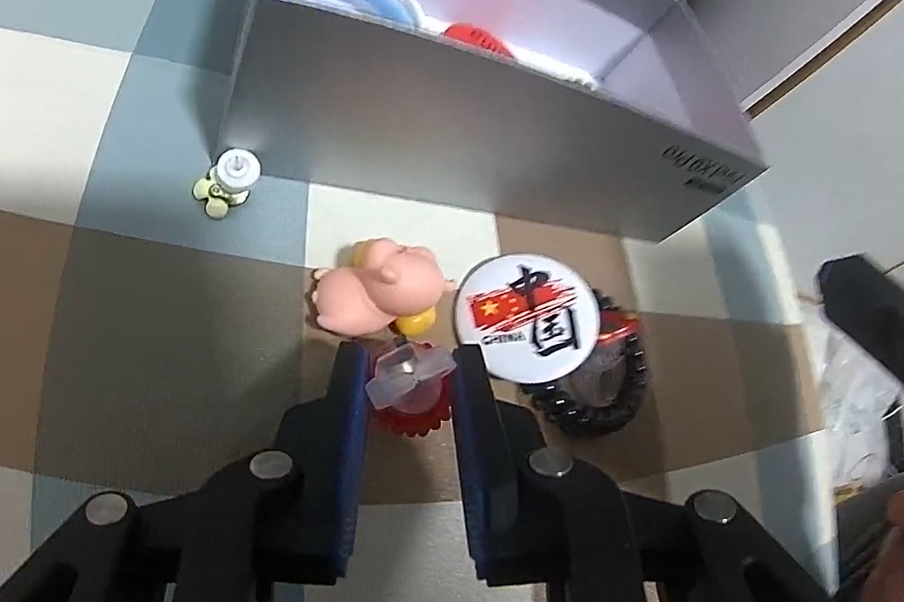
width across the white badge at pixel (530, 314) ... 4.3 centimetres.
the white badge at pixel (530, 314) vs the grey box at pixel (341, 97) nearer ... The grey box.
